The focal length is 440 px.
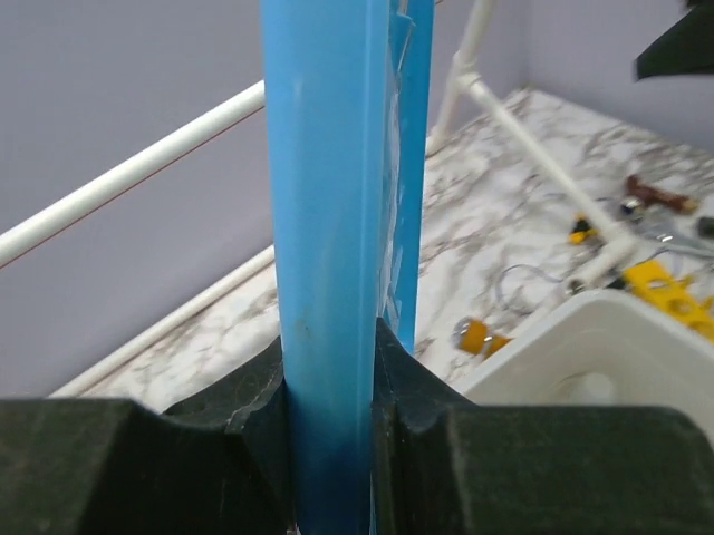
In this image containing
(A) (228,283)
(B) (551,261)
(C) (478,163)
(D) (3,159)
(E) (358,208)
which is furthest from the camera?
(C) (478,163)

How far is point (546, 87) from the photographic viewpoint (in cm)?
93.1

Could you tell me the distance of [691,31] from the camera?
0.865ft

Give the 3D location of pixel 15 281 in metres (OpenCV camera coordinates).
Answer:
(-0.464, 0.012, 0.581)

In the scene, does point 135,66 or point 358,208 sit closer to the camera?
point 358,208

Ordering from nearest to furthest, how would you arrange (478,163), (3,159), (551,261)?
(3,159) → (551,261) → (478,163)

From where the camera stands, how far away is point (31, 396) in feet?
2.296

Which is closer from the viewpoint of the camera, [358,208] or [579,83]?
[358,208]

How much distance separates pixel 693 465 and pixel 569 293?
578 mm

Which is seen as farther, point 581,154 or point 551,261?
point 581,154

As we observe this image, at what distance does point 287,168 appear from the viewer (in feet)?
0.235

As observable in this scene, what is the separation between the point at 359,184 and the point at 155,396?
715 millimetres

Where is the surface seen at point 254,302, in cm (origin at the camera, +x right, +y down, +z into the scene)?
(-17.9, 5.1, 74.6)

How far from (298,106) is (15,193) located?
61.6cm

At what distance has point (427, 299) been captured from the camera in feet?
2.185

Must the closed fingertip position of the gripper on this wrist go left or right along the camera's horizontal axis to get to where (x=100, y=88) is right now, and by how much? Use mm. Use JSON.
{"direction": "left", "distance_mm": 300}

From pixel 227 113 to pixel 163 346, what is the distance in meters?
0.465

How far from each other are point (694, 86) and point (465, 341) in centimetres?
60.9

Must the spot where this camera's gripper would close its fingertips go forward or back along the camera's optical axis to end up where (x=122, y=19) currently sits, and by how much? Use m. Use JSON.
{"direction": "forward", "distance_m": 0.329}

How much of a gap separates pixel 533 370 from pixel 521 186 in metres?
0.428

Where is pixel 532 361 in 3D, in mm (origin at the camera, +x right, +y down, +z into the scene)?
(167, 86, 420)

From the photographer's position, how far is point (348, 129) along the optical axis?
2.71 inches

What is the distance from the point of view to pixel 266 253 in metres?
0.784

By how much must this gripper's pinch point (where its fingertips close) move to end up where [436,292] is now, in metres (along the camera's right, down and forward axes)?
(0.124, 0.011, 0.520)

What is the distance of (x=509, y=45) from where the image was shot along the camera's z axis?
34.27 inches

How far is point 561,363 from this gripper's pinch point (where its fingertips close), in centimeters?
38.0

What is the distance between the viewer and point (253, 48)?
0.587m
